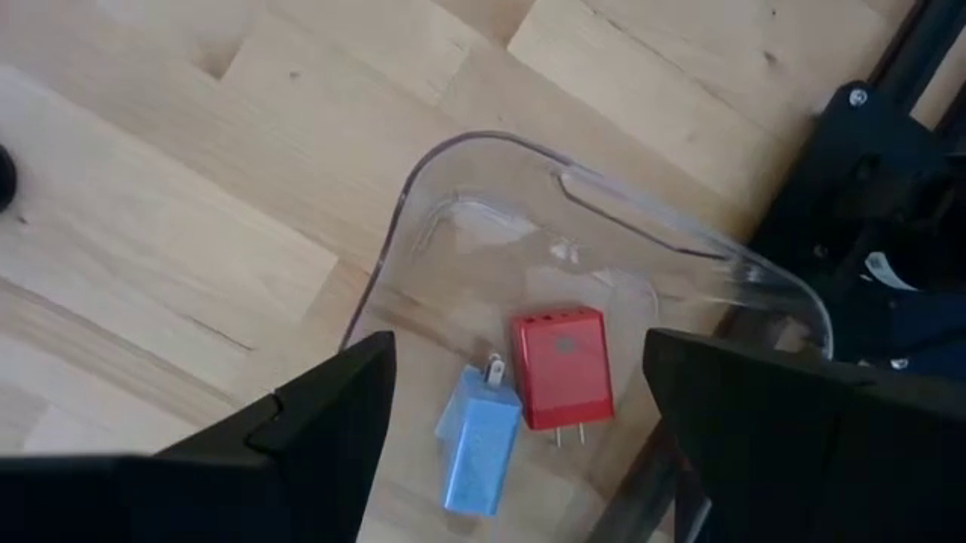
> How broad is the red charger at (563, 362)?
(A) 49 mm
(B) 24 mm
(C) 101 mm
A
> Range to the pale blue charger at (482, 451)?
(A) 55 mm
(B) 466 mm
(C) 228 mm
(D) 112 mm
C
